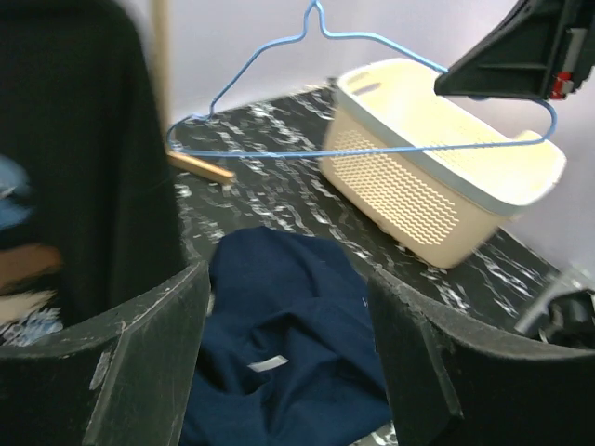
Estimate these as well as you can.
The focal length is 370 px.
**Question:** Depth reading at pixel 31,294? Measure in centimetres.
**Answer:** 34.8 cm

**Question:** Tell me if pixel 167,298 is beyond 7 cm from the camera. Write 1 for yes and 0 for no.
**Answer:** 1

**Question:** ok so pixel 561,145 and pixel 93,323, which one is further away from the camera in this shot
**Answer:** pixel 561,145

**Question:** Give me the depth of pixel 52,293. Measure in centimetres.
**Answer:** 35.4 cm

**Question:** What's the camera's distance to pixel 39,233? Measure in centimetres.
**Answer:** 30.8 cm

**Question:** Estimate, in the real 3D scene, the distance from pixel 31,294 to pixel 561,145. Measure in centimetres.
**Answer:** 86.9 cm

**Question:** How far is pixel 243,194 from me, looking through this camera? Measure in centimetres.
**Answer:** 67.8 cm

